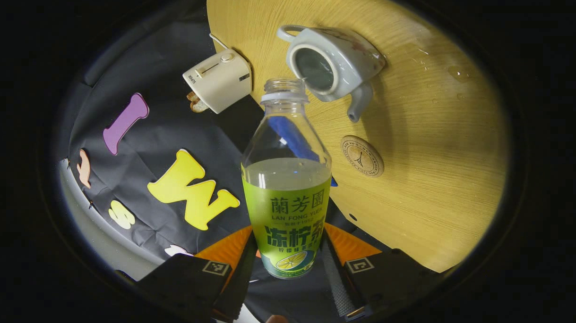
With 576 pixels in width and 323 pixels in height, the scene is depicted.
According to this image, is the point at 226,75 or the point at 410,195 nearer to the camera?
the point at 410,195

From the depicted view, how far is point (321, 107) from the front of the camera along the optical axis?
0.783 feet

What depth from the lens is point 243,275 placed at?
0.207 feet

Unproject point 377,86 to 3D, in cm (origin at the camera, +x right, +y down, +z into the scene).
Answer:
(9.1, -8.6, 11.5)

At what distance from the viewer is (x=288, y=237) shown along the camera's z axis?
0.288ft

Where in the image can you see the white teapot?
[330,66]

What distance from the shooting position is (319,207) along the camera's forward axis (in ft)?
0.291

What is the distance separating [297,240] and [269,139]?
3.06 inches

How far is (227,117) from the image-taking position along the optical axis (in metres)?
0.507

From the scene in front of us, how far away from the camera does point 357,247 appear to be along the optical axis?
0.083 meters

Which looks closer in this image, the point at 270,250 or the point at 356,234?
the point at 270,250

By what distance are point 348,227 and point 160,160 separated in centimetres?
105.6

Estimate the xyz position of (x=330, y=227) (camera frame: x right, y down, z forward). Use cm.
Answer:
(3.9, 6.9, 12.2)

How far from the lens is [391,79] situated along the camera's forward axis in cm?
9.4

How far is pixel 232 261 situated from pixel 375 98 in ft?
0.679

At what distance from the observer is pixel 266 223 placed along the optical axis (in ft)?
0.286

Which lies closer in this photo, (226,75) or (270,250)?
(270,250)

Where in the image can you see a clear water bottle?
[286,188]

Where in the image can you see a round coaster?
[362, 155]

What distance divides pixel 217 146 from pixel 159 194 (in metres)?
0.390
